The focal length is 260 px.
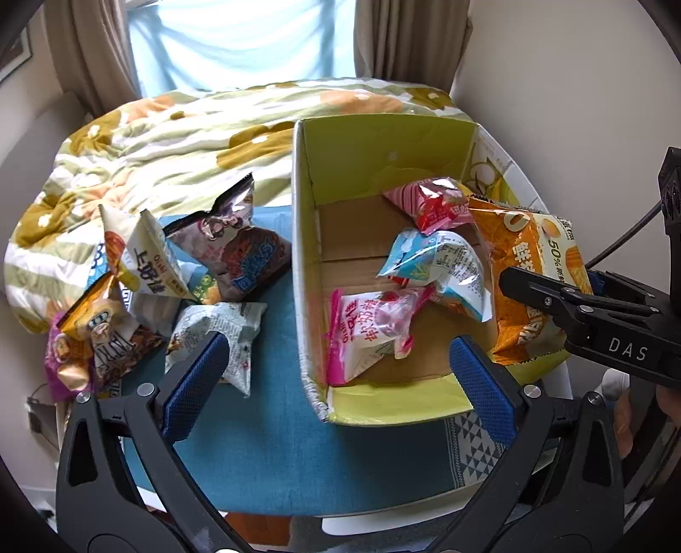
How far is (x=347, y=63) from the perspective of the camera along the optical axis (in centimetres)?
110.6

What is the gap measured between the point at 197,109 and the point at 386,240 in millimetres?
1031

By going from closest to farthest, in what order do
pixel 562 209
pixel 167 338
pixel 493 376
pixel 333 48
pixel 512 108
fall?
pixel 493 376, pixel 167 338, pixel 562 209, pixel 512 108, pixel 333 48

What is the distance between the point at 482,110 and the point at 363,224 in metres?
1.042

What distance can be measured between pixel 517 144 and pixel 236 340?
3.490 ft

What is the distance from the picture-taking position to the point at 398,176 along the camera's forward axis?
0.360 m

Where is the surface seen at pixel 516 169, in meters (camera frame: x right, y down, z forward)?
(0.218, -0.114, 0.258)

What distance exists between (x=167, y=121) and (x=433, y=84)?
1.309 meters

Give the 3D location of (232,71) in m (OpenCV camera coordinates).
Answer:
(-0.566, -0.990, 1.012)

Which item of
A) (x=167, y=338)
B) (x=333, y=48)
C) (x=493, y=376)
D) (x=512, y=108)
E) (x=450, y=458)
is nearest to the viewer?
(x=493, y=376)

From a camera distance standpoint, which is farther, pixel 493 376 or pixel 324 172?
pixel 324 172

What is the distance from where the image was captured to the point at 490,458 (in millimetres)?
206

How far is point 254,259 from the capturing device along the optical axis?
26.8 cm

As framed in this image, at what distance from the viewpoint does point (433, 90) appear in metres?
1.014

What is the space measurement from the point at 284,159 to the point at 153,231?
0.531 meters

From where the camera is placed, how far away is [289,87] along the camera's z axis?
94.6cm

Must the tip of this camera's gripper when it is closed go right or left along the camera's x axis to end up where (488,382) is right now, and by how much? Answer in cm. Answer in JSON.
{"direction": "right", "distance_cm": 5.3}

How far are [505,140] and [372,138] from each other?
86.4cm

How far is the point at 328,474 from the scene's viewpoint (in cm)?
20.3

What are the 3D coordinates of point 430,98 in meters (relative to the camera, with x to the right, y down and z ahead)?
(0.407, -0.735, 0.963)

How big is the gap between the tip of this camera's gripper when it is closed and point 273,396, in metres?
0.175

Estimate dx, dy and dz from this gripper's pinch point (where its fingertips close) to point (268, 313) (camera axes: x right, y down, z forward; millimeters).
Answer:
(-84, 27, 164)

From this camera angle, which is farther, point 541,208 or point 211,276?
point 211,276

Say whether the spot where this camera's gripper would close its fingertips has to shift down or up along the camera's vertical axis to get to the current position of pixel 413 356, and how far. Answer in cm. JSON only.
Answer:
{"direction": "down", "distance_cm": 6.5}

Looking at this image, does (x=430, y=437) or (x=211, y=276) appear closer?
(x=430, y=437)

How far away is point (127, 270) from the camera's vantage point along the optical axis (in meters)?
0.208

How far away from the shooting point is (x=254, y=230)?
0.256 metres
